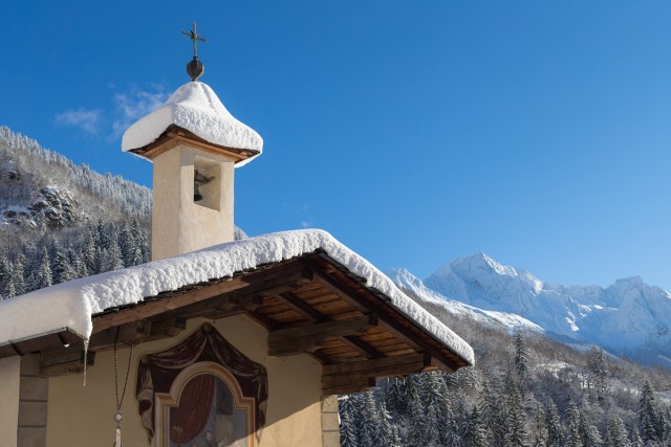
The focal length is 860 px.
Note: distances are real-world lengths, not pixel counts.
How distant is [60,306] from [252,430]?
148 inches

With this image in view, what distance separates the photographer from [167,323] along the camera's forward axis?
24.8 feet

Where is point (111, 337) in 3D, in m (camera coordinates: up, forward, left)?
(-0.96, 7.16, 1.87)

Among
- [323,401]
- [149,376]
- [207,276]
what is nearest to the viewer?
[207,276]

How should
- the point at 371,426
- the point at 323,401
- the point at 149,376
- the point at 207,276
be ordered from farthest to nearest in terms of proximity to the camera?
the point at 371,426 > the point at 323,401 > the point at 149,376 > the point at 207,276

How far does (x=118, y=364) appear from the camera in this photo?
802 cm

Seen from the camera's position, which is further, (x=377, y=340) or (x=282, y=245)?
(x=377, y=340)

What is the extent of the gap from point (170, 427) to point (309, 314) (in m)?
1.85

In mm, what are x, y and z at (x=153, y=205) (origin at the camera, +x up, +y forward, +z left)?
(219, 10516, 2233)

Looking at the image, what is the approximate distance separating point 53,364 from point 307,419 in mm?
3570

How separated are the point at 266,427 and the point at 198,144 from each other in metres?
3.53

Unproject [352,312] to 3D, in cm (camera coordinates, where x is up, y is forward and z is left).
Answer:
(-92, 886, -18)

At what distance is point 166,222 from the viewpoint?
10336 mm

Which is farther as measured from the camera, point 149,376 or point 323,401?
point 323,401

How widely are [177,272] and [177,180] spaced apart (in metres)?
3.89

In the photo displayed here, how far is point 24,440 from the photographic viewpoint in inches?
274

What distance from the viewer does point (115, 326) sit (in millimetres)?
6977

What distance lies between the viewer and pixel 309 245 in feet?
24.8

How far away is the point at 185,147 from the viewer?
1037 centimetres

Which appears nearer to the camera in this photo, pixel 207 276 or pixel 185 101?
pixel 207 276

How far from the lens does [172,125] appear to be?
10.1 metres

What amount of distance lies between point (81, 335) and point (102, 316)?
570 mm

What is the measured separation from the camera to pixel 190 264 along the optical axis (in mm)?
6688
